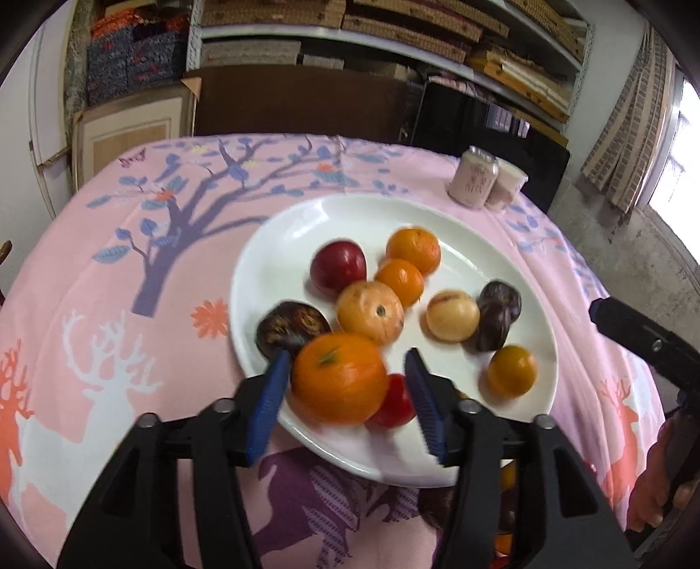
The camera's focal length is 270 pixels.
Query: Of point (446, 107) and point (302, 147), which lies nearer to the camera? Tell me briefly.
Result: Looks like point (302, 147).
Query: How distant is point (362, 217) from point (246, 296)? A rough figure will do. Tell me briefly.
Result: About 15 centimetres.
Query: Of the two, point (205, 263) and point (528, 462), which is closest to the camera? Tell me briefly.
Result: Going with point (528, 462).
Query: Based on this photo, what's the distance between point (302, 147) and point (205, 263)? A rough figure will do. Tell me briefly.
Result: About 30 centimetres apart.
Query: whats closer to the camera point (246, 296) or point (362, 217)
Tell me briefly.
Result: Point (246, 296).
